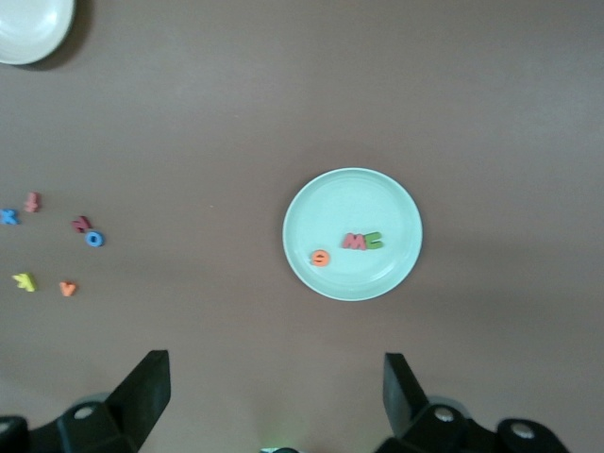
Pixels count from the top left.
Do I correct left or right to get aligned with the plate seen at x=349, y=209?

In this image, the plate seen at x=349, y=209 sits on the gripper's right.

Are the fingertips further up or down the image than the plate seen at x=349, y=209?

In the image, the fingertips appear further down.

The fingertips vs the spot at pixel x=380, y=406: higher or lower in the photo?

The fingertips are higher in the photo.

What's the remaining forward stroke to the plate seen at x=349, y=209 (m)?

Measured along the approach axis, the fingertips are short of the plate seen at x=349, y=209 by 0.380 m.

